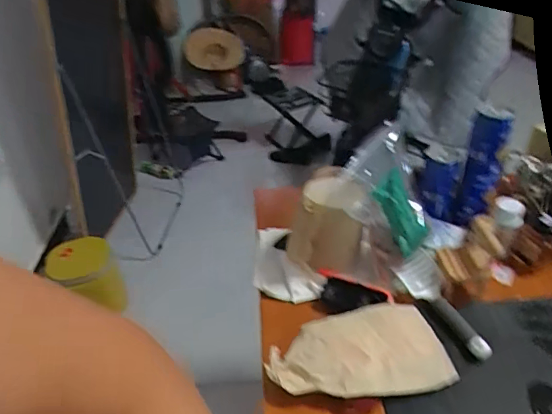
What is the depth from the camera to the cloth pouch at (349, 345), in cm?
67.3
